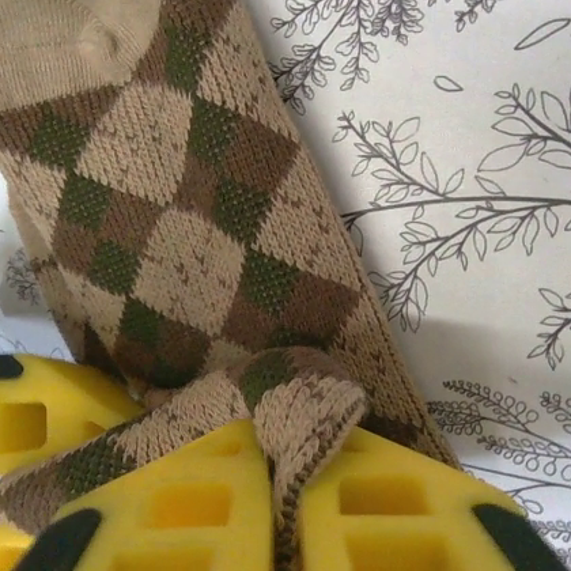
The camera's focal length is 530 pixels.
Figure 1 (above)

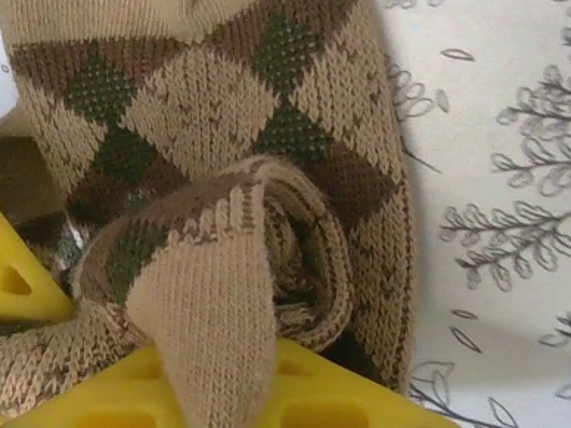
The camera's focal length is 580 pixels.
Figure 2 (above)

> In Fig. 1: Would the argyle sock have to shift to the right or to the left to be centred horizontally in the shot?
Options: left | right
right
